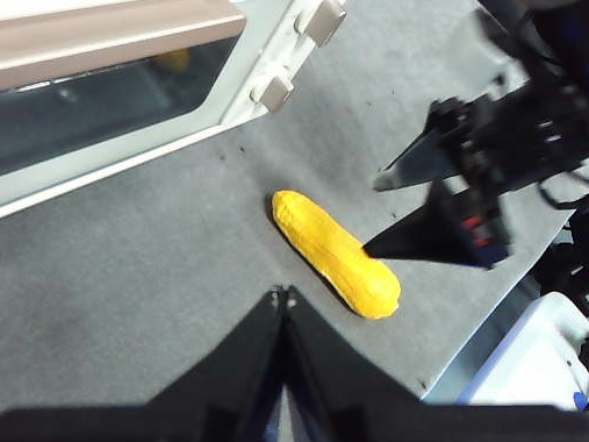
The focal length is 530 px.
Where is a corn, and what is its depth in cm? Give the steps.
Position in the image: (363, 280)
Opposite edges: (275, 193), (393, 311)
Apparent span = √((393 − 275)² + (311 − 193)²) = 167 px
Real span ≈ 13.5 cm
Distance = focal length × real span / apparent span = 530 × 13.5 / 167 = 42.8 cm
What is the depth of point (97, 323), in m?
0.341
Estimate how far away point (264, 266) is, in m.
0.423
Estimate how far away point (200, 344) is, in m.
0.363
